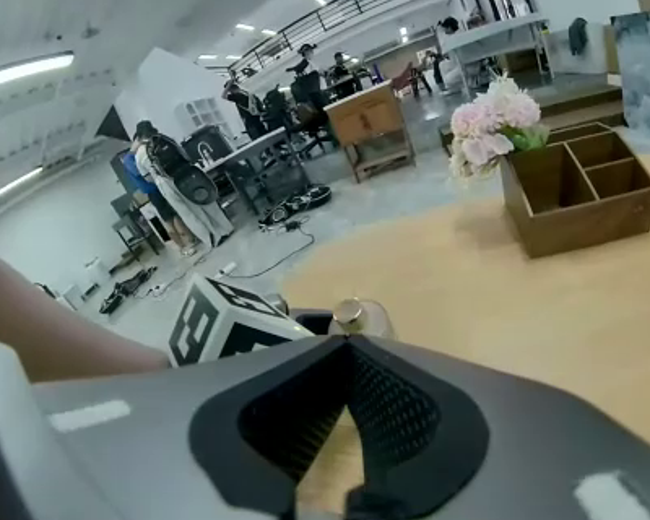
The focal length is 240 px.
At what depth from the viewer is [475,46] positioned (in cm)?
166.1

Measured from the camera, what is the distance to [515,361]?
19.9 centimetres

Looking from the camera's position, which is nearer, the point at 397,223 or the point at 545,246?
the point at 545,246

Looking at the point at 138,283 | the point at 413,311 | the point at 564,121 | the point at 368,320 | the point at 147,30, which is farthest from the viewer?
the point at 138,283

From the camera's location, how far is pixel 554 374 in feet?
0.547

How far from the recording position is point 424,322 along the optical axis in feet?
0.958

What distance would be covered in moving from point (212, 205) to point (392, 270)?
2.578 metres

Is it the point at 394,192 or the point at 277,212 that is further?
the point at 277,212

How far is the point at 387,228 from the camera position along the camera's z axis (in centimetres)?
49.3

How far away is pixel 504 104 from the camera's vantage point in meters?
0.215

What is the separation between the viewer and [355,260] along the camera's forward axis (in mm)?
465

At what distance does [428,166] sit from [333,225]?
0.912m

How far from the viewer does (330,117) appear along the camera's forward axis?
183.0 cm

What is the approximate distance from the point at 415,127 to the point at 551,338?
89.49 inches

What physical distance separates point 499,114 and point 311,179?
2576mm

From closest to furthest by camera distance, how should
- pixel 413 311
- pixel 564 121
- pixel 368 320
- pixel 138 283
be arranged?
pixel 368 320, pixel 413 311, pixel 564 121, pixel 138 283

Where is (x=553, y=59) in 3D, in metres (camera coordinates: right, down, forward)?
(2.407, -2.023, 1.400)

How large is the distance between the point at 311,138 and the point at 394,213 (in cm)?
216.6

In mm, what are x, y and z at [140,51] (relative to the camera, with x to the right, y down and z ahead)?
(-2493, -2539, 2089)

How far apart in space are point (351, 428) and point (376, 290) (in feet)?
0.647

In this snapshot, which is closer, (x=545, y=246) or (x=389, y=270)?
(x=545, y=246)

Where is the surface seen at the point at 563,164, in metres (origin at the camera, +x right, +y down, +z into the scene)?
(0.350, -0.126, 0.248)

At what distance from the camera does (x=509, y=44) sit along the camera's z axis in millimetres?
1524
